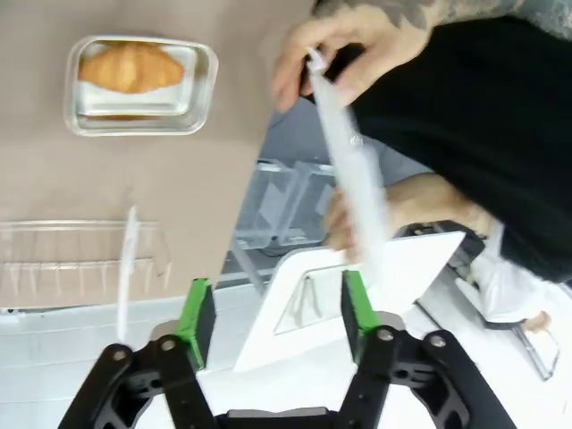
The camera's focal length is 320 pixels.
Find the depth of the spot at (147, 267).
59.2 centimetres.

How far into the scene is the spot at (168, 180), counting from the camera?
51.1 centimetres.

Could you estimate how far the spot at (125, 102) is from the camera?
39.6 centimetres.

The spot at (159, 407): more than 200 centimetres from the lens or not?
No.

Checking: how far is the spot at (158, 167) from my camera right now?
48.7 centimetres.

